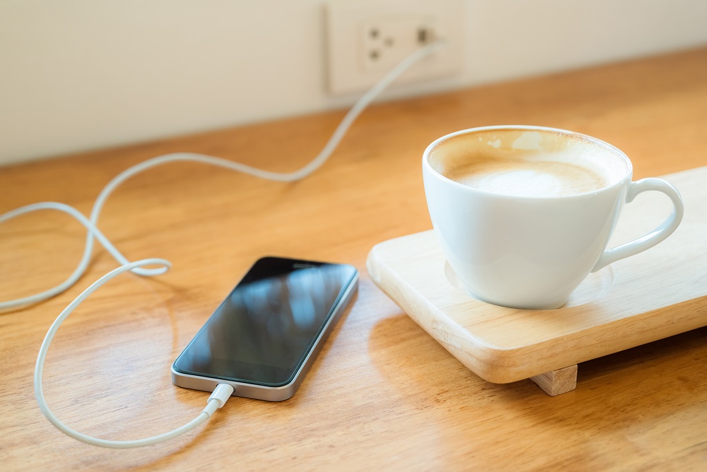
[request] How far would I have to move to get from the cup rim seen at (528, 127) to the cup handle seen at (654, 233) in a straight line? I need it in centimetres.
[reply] 8.4 centimetres
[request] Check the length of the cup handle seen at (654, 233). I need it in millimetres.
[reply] 55 millimetres
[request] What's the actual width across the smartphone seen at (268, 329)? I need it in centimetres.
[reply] 5.7 centimetres
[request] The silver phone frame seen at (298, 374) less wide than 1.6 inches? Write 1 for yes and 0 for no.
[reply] 0
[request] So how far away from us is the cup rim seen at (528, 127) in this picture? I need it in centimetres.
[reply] 54.2 centimetres
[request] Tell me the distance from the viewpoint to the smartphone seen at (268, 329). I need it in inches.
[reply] 21.1 inches
